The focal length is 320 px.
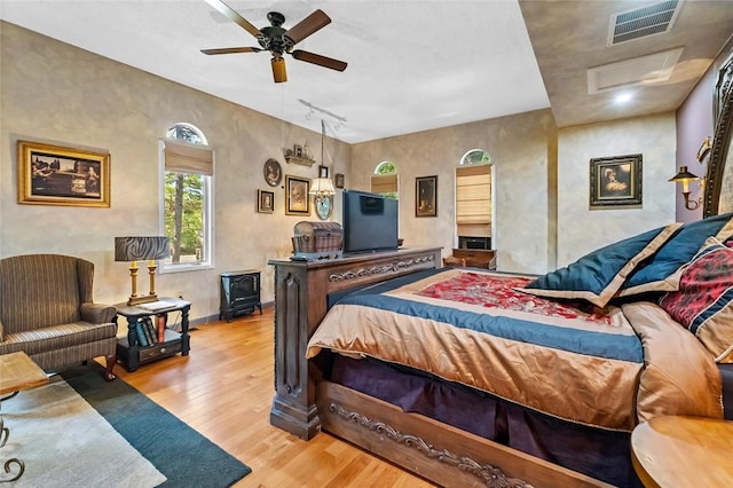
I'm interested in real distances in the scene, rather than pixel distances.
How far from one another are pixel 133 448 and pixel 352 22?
3525 mm

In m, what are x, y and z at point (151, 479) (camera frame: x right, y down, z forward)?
(-1.10, 1.21, 1.65)

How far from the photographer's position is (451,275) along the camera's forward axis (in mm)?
2689

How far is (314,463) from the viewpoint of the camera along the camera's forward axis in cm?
178

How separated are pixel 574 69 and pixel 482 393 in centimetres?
299

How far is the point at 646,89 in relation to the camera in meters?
3.35

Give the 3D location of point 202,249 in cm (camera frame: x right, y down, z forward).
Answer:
(-233, 7, 458)

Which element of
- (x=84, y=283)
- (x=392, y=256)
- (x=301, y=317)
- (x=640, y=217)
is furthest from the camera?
(x=640, y=217)

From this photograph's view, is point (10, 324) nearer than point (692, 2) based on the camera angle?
No

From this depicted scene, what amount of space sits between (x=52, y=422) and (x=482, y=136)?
20.0 feet

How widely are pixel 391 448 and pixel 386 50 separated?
137 inches

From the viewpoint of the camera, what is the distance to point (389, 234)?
2.69m

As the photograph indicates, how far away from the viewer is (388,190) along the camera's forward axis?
6672mm

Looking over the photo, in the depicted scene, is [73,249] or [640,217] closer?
[73,249]

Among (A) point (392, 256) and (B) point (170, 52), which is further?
(B) point (170, 52)

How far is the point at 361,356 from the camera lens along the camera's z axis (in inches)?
70.9

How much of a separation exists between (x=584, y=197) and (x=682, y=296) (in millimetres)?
3764

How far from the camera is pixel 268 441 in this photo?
1966 mm

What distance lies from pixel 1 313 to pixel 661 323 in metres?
4.31

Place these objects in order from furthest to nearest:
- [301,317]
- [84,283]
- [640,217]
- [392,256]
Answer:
[640,217], [84,283], [392,256], [301,317]

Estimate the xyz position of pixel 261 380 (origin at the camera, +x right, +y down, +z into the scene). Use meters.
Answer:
(-0.90, 1.17, 2.77)

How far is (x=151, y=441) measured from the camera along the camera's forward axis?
1954 millimetres

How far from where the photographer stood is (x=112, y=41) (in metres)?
3.21
